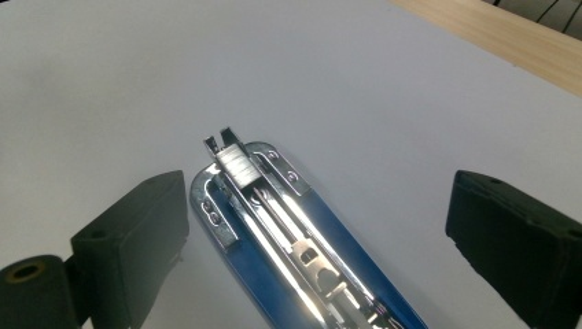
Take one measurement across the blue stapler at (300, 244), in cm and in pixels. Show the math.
Physical size: about 5.3 cm
Endpoints: (247, 289), (335, 216)
Apparent size = sqrt((335 - 247)^2 + (289 - 216)^2) = 114 px
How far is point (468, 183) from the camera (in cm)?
8.6
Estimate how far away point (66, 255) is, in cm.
15.7
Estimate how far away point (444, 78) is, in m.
0.213
